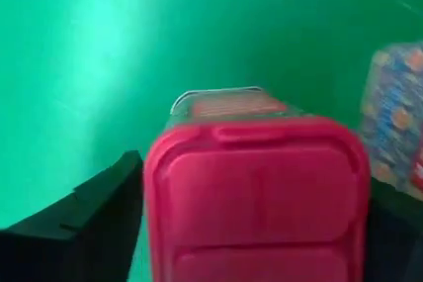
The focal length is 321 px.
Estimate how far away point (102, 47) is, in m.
0.145
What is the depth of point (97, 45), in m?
0.145
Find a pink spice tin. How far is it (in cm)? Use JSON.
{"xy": [258, 190], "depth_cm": 6.6}
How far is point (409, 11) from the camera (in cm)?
14.1
